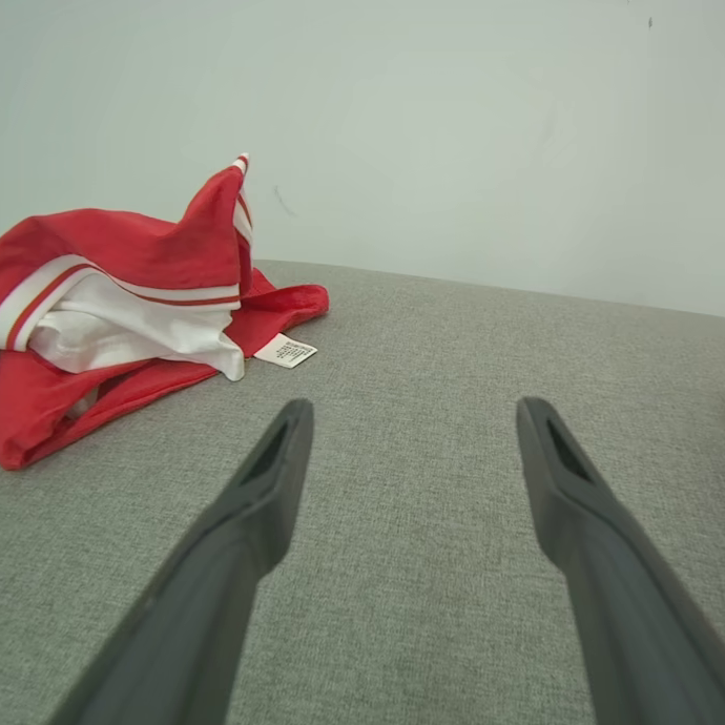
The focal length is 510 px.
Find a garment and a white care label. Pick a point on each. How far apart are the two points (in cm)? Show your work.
Garment: pixel (111, 303), depth ≈ 26.2 cm
White care label: pixel (285, 353), depth ≈ 31.8 cm
Gap across the image ≈ 8.1 cm
Depth gap = 31.8 − 26.2 = 5.6 cm
Distance = √(gap across the image² + depth gap²) = √(8.1² + 5.6²) = 9.8 cm
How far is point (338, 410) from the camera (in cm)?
27.4
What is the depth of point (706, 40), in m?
0.481
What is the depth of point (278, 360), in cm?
31.3
